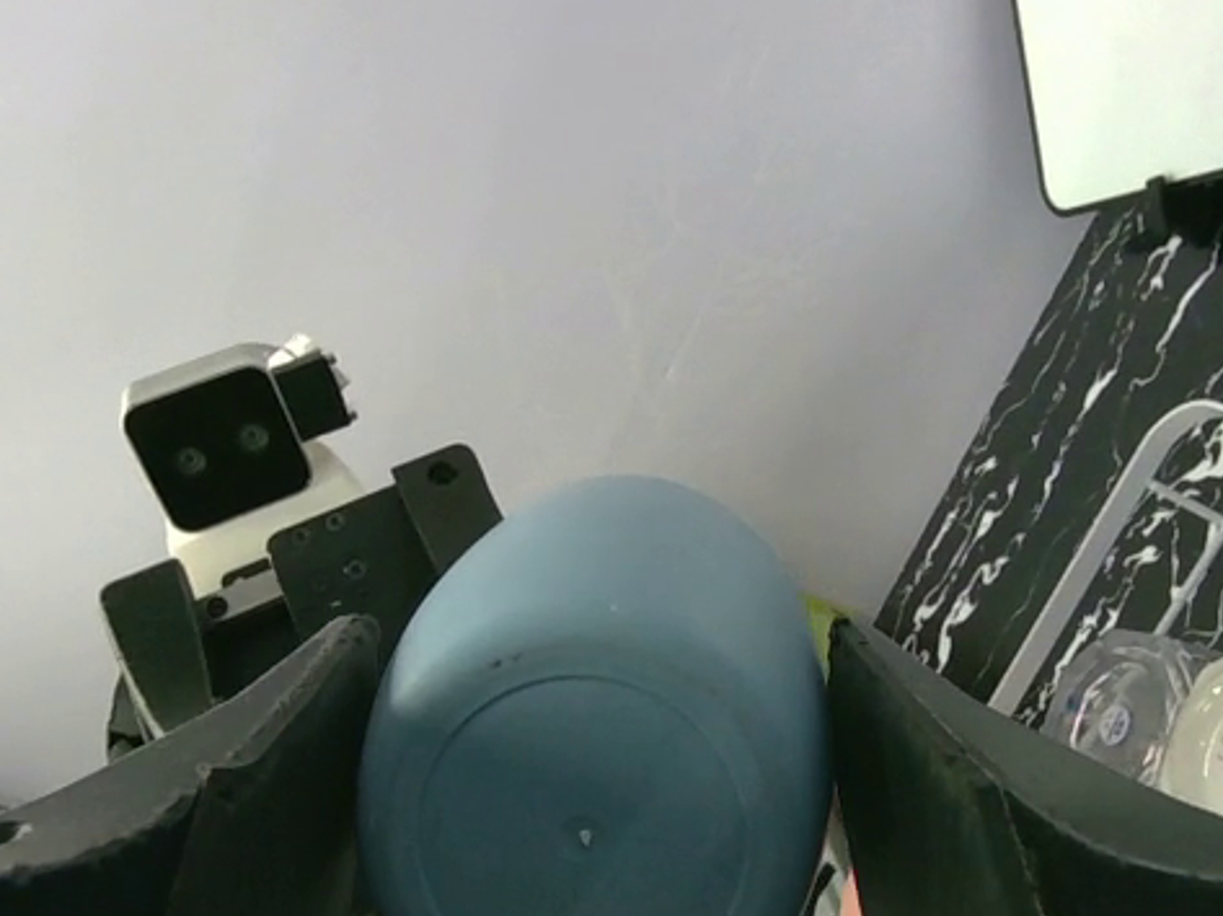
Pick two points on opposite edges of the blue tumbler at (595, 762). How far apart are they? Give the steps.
Physical span ≈ 5.3 cm
Endpoints: (370, 722), (828, 805)
Apparent span = √((828 − 370)² + (805 − 722)²) = 465 px
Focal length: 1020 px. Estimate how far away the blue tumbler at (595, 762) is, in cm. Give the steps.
Depth = focal length × physical span ÷ apparent span = 1020 × 5.3 ÷ 465 = 11.6 cm
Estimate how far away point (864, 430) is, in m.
0.755
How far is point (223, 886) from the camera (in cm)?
8.3
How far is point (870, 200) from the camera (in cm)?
71.1
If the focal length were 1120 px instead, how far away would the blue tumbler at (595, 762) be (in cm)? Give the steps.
Depth = focal length × physical span ÷ apparent span = 1120 × 5.3 ÷ 465 = 12.8 cm
